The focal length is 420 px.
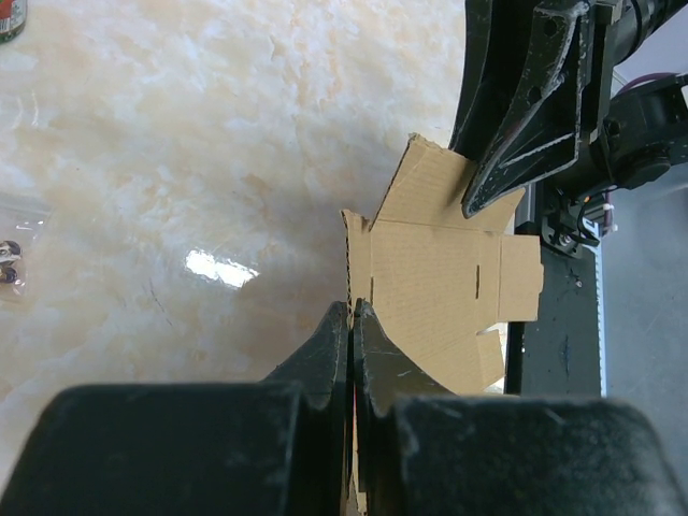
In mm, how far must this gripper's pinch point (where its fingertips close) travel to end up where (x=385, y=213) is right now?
94

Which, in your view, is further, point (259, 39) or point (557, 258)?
point (557, 258)

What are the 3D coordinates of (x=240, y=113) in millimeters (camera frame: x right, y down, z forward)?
(-88, -117, 338)

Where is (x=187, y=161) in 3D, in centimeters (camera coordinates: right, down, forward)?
(-11.8, -7.1, 30.6)

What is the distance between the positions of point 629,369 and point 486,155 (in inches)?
15.33

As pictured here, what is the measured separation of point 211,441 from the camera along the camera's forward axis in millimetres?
31

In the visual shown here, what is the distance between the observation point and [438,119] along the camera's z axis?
45.5 cm

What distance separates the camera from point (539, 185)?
0.496 metres

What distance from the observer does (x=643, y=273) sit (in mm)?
564

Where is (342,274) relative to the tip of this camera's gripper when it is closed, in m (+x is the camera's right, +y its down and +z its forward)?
(-0.007, -0.006, 0.193)

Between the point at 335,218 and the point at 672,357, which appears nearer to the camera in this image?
the point at 335,218

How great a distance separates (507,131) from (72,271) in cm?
27.1

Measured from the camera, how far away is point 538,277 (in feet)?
1.327

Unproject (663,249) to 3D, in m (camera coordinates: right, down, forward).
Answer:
(0.462, -0.013, 0.610)

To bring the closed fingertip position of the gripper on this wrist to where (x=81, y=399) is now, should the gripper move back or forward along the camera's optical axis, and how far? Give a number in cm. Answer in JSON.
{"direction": "back", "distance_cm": 11.5}

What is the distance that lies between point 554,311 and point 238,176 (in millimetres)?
354

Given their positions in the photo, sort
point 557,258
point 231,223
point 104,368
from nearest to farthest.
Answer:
1. point 104,368
2. point 231,223
3. point 557,258

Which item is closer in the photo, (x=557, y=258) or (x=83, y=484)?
(x=83, y=484)

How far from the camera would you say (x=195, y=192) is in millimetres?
302

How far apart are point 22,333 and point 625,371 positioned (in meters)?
0.567

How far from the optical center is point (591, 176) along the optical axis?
0.467 metres

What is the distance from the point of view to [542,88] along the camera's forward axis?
0.221 metres

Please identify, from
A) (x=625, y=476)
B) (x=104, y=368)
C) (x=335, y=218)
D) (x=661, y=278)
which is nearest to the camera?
(x=625, y=476)

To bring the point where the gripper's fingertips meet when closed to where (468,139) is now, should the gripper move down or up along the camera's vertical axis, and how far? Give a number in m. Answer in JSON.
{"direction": "up", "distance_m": 0.096}

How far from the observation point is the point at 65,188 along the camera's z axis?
10.30 inches

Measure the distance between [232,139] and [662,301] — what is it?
59.1cm

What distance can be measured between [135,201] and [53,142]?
6.0 centimetres
